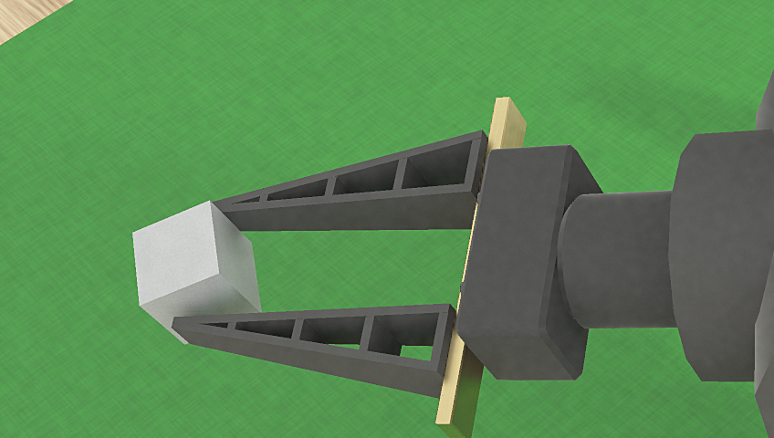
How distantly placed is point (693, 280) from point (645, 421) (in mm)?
289

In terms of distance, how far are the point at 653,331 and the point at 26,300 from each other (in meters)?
0.321

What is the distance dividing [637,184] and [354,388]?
0.185 metres

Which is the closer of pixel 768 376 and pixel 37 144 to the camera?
pixel 768 376

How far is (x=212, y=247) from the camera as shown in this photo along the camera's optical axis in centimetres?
62.9

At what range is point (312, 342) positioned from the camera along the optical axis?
597mm

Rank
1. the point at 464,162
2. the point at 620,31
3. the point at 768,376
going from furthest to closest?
1. the point at 620,31
2. the point at 464,162
3. the point at 768,376

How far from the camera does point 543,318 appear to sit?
55.3 centimetres

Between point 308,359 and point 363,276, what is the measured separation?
27.7 cm

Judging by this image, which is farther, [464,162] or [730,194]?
[464,162]

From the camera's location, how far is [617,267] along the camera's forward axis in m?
0.552

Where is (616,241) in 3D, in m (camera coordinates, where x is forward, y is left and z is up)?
(0.553, -0.073, -0.007)

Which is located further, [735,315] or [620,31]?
[620,31]

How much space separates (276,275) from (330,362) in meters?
0.293

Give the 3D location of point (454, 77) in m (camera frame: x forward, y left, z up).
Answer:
(0.969, -0.037, 0.079)

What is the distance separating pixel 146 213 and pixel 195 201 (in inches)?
1.06

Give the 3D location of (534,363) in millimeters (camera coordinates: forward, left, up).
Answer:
(573, -48, -47)

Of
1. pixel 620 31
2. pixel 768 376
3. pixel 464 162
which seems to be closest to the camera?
pixel 768 376

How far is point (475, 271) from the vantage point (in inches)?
22.51

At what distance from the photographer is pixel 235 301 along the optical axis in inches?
25.12

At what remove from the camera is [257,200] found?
2.117 feet

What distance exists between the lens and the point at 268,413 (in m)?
0.833

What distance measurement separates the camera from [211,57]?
1006 mm
